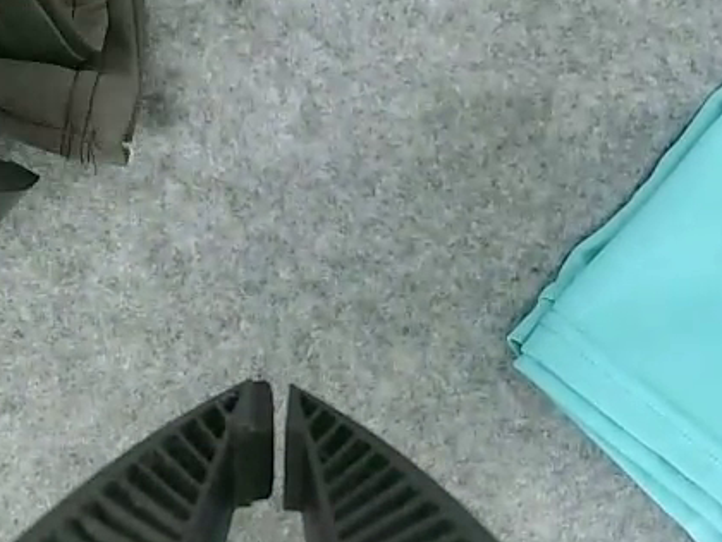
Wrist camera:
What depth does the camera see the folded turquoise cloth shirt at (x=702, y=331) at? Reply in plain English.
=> It's about 29.0 cm away.
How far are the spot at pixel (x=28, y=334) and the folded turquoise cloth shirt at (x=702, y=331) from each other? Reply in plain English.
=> Looks like 24.1 cm.
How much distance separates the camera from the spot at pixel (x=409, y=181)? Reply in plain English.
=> Close to 28.8 cm.
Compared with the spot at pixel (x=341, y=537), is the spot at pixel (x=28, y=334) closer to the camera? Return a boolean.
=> False
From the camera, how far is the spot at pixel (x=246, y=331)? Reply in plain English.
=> I'd say 27.9 cm.
